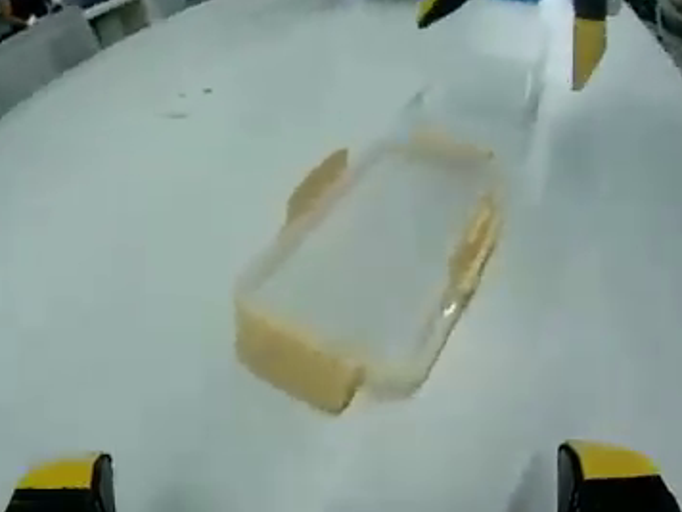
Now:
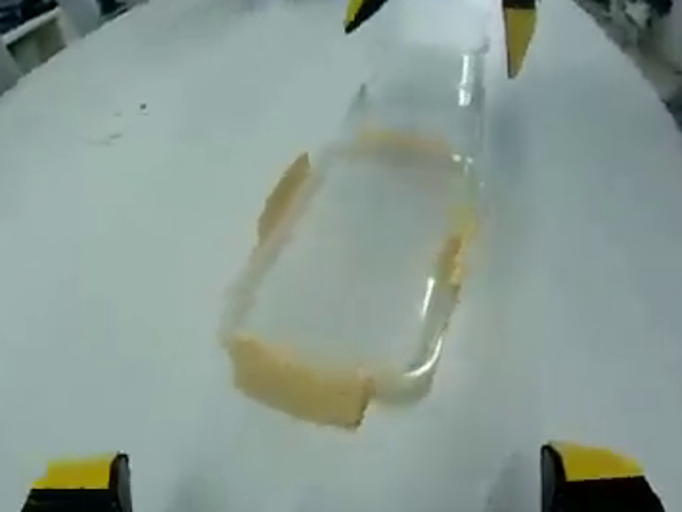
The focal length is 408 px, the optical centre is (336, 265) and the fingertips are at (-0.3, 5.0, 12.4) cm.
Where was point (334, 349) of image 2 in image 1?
[336, 335]
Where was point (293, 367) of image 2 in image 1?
[294, 349]
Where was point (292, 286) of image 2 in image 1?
[310, 271]
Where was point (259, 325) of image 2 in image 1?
[270, 304]
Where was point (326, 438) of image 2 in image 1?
[314, 418]
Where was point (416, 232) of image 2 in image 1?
[441, 233]
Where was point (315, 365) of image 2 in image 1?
[314, 348]
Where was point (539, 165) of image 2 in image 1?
[583, 182]
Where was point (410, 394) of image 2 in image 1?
[401, 386]
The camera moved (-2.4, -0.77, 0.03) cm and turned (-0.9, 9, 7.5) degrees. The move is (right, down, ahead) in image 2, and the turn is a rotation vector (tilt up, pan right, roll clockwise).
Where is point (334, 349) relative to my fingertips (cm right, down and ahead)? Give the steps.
In image 1: (336, 335)
Lens distortion: small
Corrected for the turn = (336, 335) rotated by (0.9, -9, -7.5) degrees = (281, 333)
Disparity in x = 281 - 334 = -53 px
Pixels from centre = 281 - 336 = -55 px
Depth = (focal length × move right - pixels from centre × move ahead) / disparity = (408 × (-2.4) - (-55) × 0.03) / (-53) = (-979.2 - (-1.65)) / (-53) = -977.55 / (-53) = 18.4 cm
Right of the camera = (x - centre x) × depth / focal length = (334 - 336) × 18.4 / 408 = -0.1 cm
Down from the camera = (y - centre y) × depth / focal length = (349 - 265) × 18.4 / 408 = 3.8 cm
From the fingertips = (right, down, depth) - fingertips = (-0.1, 3.8, 18.4) - (-0.3, 5.0, 12.4) = (0.2, -1.2, 6.0) cm
Is that point where the fingertips would close? no
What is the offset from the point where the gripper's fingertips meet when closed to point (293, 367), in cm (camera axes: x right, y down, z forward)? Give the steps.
In image 1: (294, 349)
Lens distortion: small
Corrected for the turn = (294, 349) rotated by (0.9, -9, -7.5) degrees = (239, 354)
Disparity in x = 239 - 293 = -54 px
Pixels from centre = 239 - 336 = -97 px
Depth = (focal length × move right - pixels from centre × move ahead) / disparity = (408 × (-2.4) - (-97) × 0.03) / (-54) = (-979.2 - (-2.91)) / (-54) = -976.29 / (-54) = 18.1 cm
Right of the camera ≈ -2.0 cm
Down from the camera ≈ 4.7 cm
From the fingertips = (right, down, depth) - fingertips = (-2.0, 4.7, 18.1) - (-0.3, 5.0, 12.4) = (-1.7, -0.3, 5.7) cm
Is that point where the fingertips would close? no
